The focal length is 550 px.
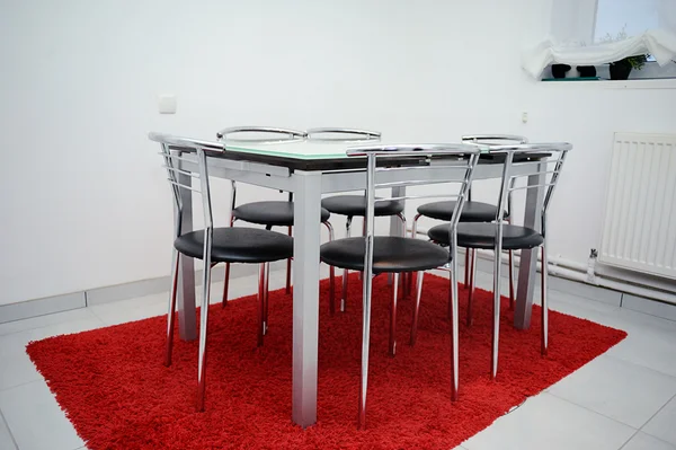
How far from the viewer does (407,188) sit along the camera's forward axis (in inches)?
132

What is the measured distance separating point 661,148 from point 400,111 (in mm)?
1697

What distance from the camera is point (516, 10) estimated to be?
10.3ft

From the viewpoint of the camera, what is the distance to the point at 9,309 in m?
2.39

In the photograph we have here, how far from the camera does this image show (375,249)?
178 cm

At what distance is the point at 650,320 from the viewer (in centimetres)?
263

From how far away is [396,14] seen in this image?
3654mm

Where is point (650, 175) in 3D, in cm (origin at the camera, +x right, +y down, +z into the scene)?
(148, -24, 260)

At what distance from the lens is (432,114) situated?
3.66m

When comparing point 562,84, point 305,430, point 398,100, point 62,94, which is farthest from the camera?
point 398,100

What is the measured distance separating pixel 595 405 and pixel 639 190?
50.5 inches

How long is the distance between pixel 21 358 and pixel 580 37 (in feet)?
10.4

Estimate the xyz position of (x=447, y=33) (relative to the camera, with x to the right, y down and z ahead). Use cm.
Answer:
(71, -123, 352)

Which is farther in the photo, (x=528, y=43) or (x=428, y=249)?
(x=528, y=43)

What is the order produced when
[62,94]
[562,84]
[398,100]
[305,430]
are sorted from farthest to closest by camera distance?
1. [398,100]
2. [562,84]
3. [62,94]
4. [305,430]

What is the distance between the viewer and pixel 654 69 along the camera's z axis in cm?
277

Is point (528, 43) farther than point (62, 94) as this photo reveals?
Yes

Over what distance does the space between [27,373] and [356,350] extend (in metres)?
1.19

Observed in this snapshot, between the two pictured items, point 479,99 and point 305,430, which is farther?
point 479,99

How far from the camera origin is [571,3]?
10.1ft

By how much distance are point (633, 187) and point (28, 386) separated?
271 cm

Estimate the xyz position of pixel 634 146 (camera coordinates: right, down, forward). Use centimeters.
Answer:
(143, -38, 263)

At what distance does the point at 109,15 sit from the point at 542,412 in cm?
241
